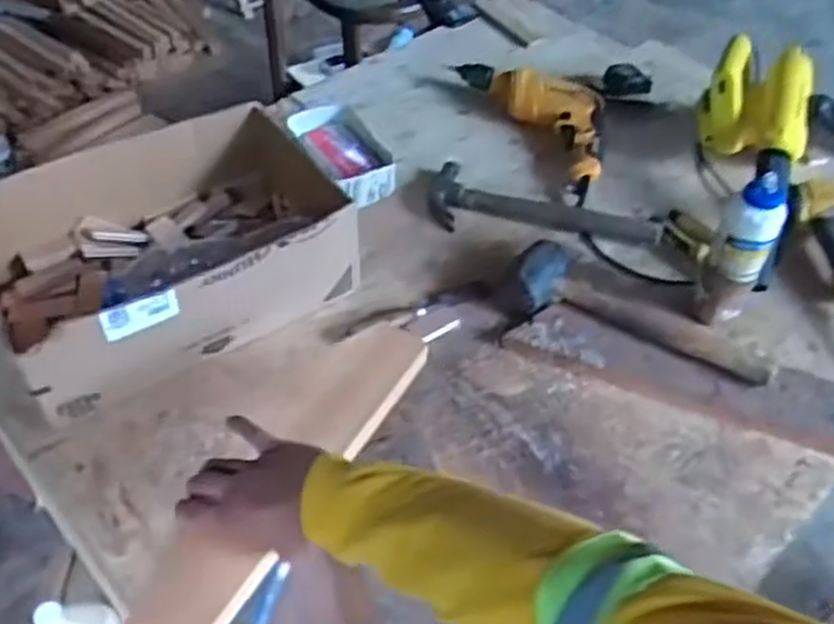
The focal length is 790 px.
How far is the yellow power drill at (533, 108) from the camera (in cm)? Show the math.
Endpoints: (454, 66), (581, 204)
Physical span ~ 29.9 cm
Span in pixels = sqrt((581 - 454)**2 + (204 - 66)**2) = 188 px
Depth = focal length * physical span / span in pixels = 790 * 29.9 / 188 = 125.6 cm
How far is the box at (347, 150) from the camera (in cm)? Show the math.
Endpoints: (309, 108), (387, 197)
Physical span ~ 16.6 cm
Span in pixels = sqrt((387 - 309)**2 + (197 - 108)**2) = 118 px
Depth = focal length * physical span / span in pixels = 790 * 16.6 / 118 = 111.1 cm
